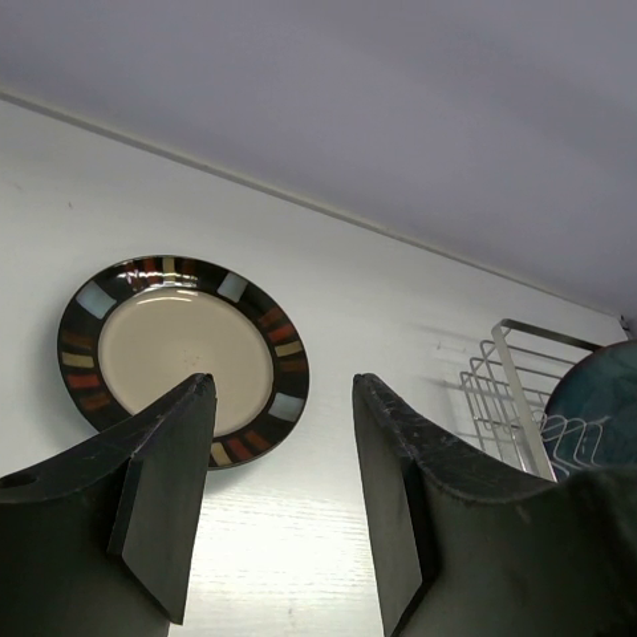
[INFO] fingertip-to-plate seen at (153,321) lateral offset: Left by 12.7 centimetres.
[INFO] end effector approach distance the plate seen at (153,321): 21.5 centimetres.
